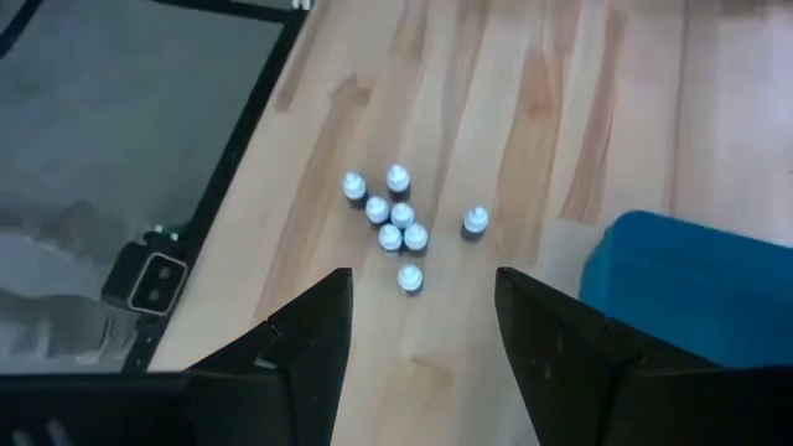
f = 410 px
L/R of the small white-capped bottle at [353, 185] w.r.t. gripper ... left
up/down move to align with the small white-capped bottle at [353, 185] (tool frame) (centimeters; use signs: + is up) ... -3
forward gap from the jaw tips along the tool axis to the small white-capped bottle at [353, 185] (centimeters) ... 21
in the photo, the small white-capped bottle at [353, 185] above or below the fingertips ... above
